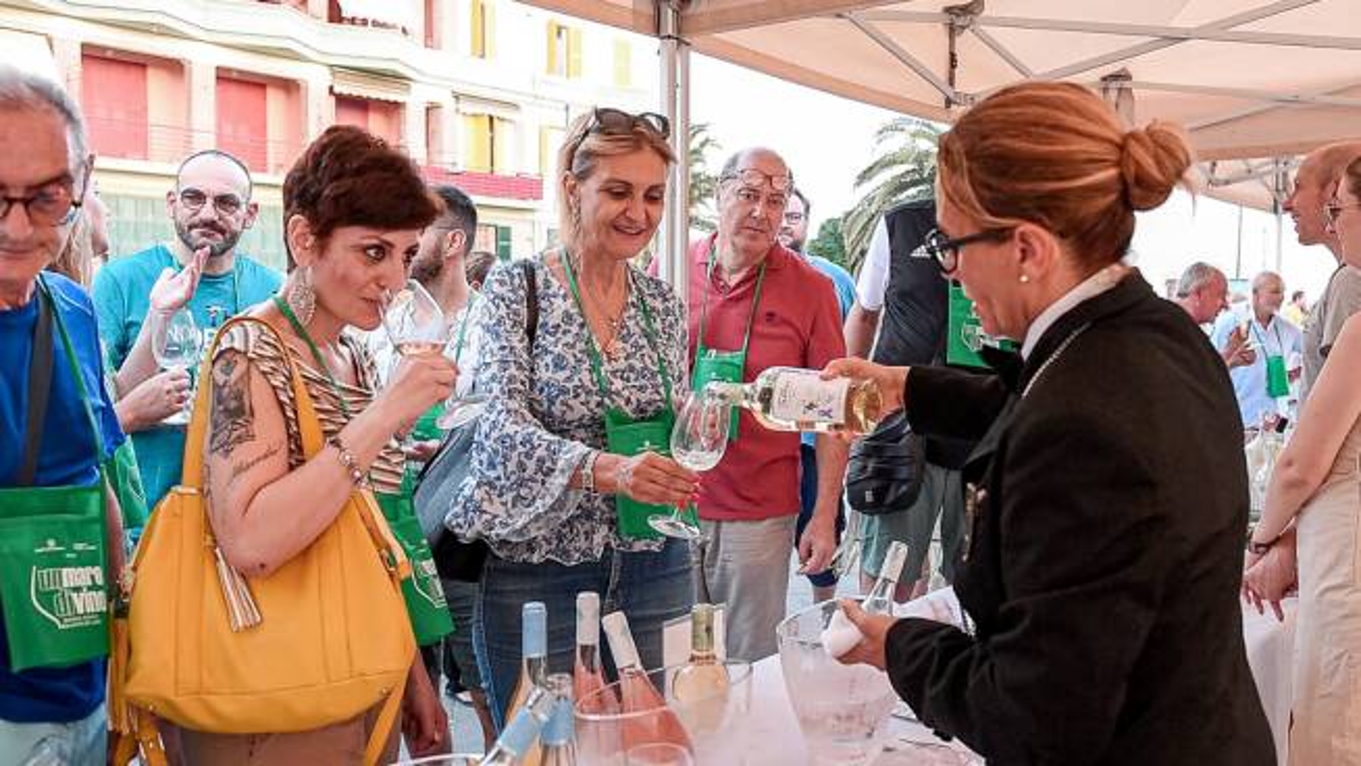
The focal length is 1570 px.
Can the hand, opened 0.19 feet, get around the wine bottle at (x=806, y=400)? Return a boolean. false
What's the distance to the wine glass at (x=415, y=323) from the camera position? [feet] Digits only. 7.0
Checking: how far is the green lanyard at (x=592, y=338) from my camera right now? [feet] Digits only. 8.4
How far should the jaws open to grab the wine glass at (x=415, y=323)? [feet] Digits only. 0.3
